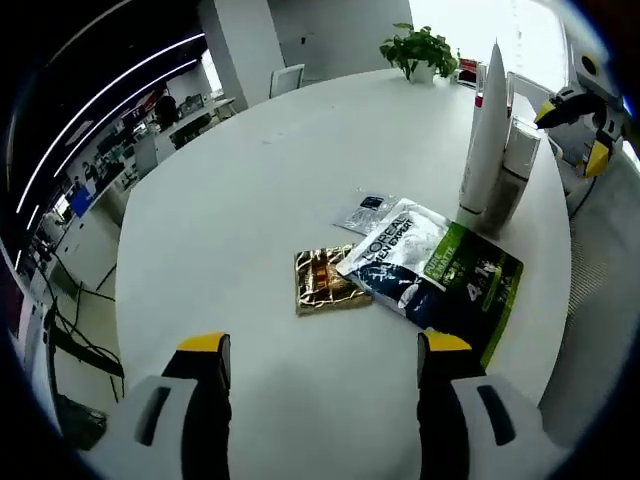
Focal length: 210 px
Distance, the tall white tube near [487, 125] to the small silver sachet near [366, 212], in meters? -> 0.155 m.
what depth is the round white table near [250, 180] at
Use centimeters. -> 33.0 cm.
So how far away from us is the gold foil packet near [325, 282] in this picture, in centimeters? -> 18.4 cm.
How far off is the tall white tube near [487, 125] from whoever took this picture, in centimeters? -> 10.0 cm.
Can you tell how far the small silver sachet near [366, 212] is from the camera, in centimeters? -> 22.9 cm.
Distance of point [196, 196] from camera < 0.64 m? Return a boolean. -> True
